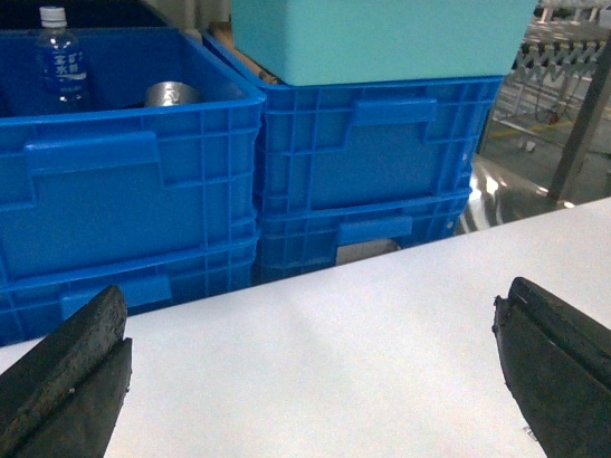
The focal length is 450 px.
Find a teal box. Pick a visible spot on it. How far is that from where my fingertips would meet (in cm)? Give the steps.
Where the fingertips would meet: at (315, 302), depth ≈ 10.0 cm
Teal box: at (317, 28), depth ≈ 43.7 cm
Ahead = object depth - fingertip depth = 43.7 - 10.0 = 33.7 cm
Right of the fingertips ≈ 3.1 cm
Down from the fingertips ≈ -19.0 cm
Total distance = √(ahead² + right² + down²) = √(33.7² + 3.1² + (-19.0)²) = 38.8 cm
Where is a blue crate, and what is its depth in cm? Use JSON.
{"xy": [19, 198], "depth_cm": 38.0}
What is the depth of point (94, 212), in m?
0.41
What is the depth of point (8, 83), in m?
0.69
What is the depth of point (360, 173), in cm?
55.3
